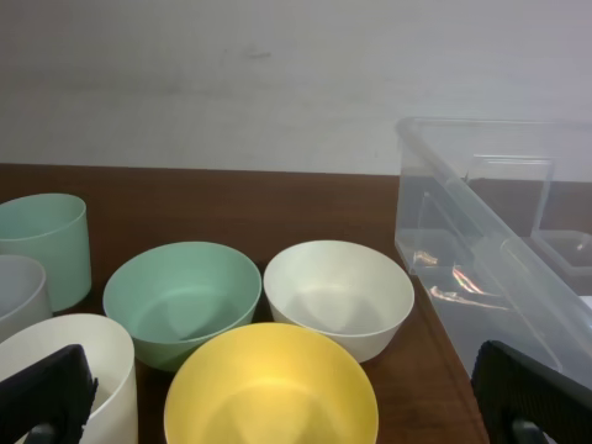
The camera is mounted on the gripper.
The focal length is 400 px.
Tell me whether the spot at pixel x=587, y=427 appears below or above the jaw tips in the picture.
below

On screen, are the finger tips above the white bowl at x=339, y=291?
no

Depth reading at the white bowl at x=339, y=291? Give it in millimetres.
378 mm

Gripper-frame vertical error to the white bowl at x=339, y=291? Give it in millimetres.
down by 152 mm

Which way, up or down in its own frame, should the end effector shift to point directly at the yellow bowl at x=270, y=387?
down

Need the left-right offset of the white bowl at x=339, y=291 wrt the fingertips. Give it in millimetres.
right by 50 mm

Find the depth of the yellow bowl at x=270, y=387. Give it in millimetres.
283 mm

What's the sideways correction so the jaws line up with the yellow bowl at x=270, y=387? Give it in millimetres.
left by 11 mm

